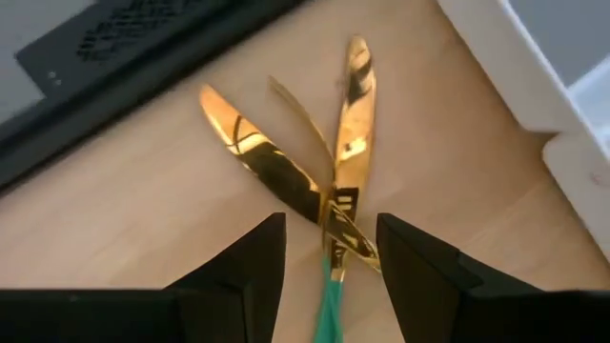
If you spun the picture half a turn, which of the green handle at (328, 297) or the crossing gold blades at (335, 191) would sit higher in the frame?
the green handle
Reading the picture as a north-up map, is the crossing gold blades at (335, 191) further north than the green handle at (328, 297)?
yes
